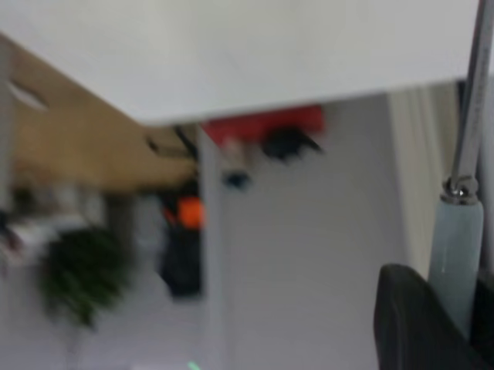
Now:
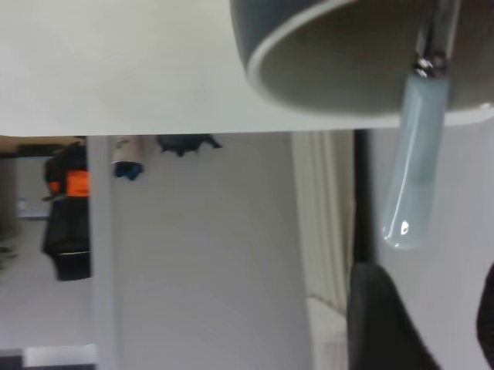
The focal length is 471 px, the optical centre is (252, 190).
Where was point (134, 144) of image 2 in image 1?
[242, 155]
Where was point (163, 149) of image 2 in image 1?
[268, 158]
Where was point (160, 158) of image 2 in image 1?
[266, 168]
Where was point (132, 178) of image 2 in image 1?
[241, 189]
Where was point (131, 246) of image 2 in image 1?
[241, 252]
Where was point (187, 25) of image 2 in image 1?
out of view
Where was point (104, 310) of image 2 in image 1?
[219, 313]
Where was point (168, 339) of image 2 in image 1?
[280, 342]
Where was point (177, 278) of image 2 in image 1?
[286, 282]
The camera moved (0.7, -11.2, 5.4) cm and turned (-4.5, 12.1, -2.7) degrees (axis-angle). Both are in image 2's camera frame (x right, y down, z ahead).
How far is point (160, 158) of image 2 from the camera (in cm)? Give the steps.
Same point in image 1: (266, 168)
Lens distortion: small
Without the rotation = (266, 168) rotated by (4.5, -12.1, 2.7) degrees = (167, 128)
Disparity in y = 128 - 158 = -30 px
Pixels from centre = 128 - 190 = -62 px
Depth = (focal length * move down - pixels from centre * move ahead) / disparity = (471 * (-11.2) - (-62) * 5.4) / (-30) = (-5275.2 - (-334.8)) / (-30) = -4940.4 / (-30) = 164.7 cm
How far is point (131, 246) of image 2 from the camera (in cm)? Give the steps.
Same point in image 1: (241, 252)
Lens distortion: small
Without the rotation = (241, 252) rotated by (4.5, -12.1, 2.7) degrees = (138, 213)
Disparity in y = 213 - 246 = -33 px
Pixels from centre = 213 - 190 = 23 px
Depth = (focal length * move down - pixels from centre * move ahead) / disparity = (471 * (-11.2) - 23 * 5.4) / (-33) = (-5275.2 - 124.2) / (-33) = -5399.4 / (-33) = 163.6 cm
